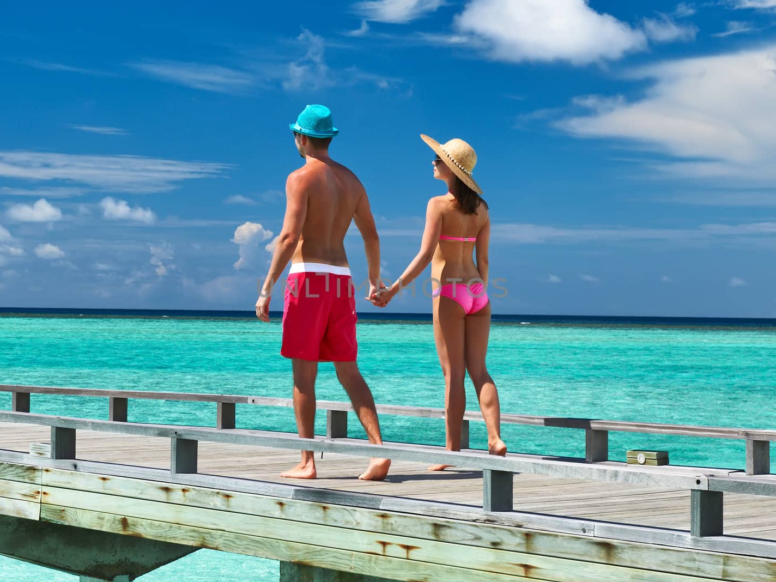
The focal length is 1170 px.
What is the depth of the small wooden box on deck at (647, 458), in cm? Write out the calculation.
Endpoints: (626, 456), (669, 459)
Real size: about 29.7 cm
Size in pixels = sqrt((669 - 626)^2 + (459 - 456)^2) = 43 px
Depth = focal length * real size / size in pixels = 1170 * 29.7 / 43 = 808.1 cm
